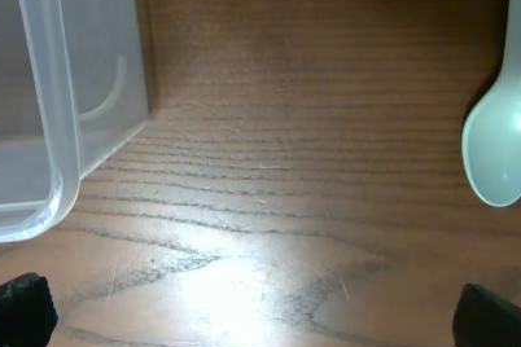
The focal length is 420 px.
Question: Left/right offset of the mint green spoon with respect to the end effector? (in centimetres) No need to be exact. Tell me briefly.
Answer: 11 cm right.

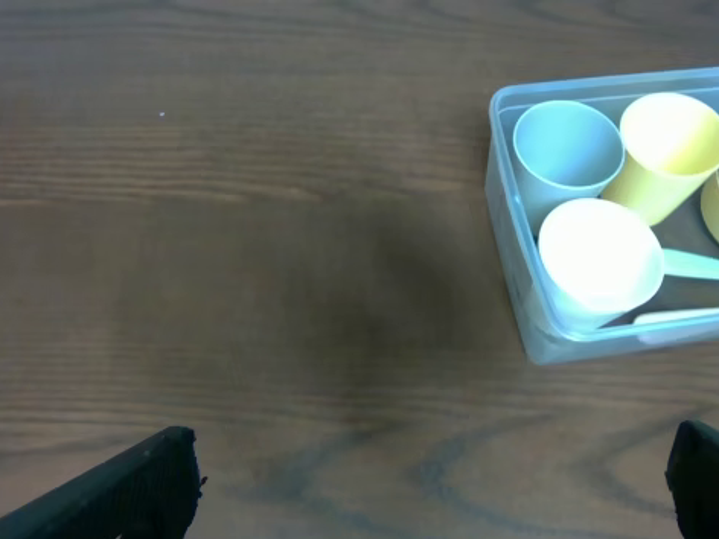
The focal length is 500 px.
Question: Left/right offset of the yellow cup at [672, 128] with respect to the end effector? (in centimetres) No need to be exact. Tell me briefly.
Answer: 18 cm right.

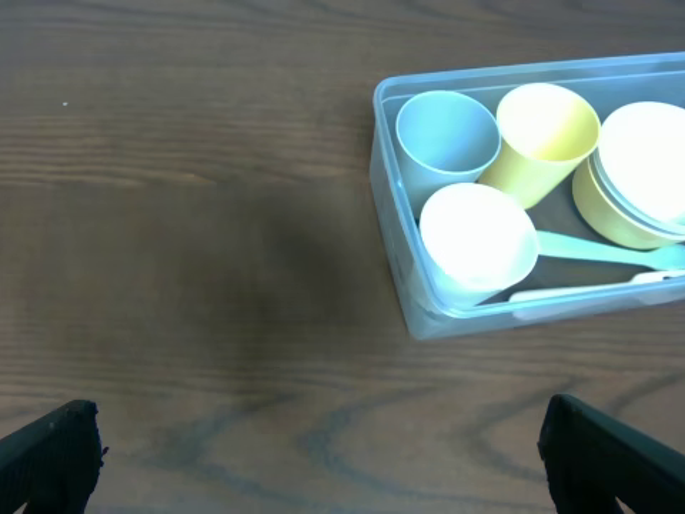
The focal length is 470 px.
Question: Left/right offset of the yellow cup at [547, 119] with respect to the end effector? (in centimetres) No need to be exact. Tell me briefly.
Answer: 18 cm right.

